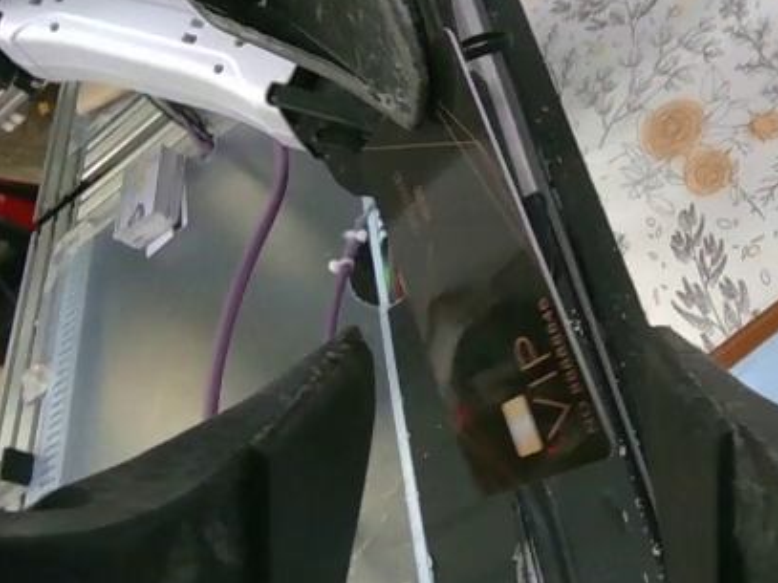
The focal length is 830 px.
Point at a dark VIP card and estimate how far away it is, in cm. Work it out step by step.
Pixel: (499, 346)
Endpoints: (417, 130), (548, 474)
Apparent size = sqrt((548 - 417)^2 + (474 - 130)^2) = 368 px
Real size ≈ 7.5 cm
Depth = focal length * real size / apparent size = 830 * 7.5 / 368 = 16.9 cm
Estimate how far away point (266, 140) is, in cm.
72.3
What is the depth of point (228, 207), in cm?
70.4
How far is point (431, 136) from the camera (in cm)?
17.1
